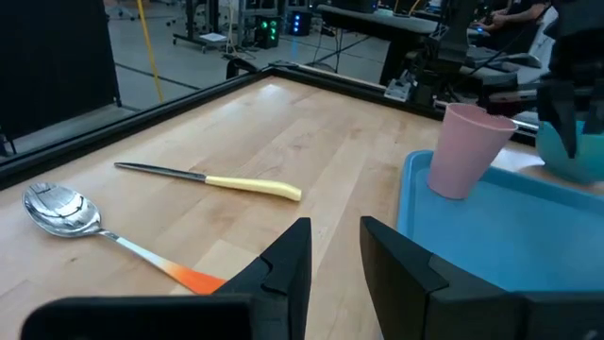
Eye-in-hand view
Which way along the left-right axis of the frame is the hand from the knife at (260,185)?
[A] right [B] left

[A]

Which direction, right or left, would a robot push the knife at (260,185) to get it to the spoon at (61,211)?
[A] right [B] left

[B]

With a forward move of 10 centimeters, do the fingertips end up beyond where they'd be level with the knife at (260,185)?
[A] Yes [B] No

[B]

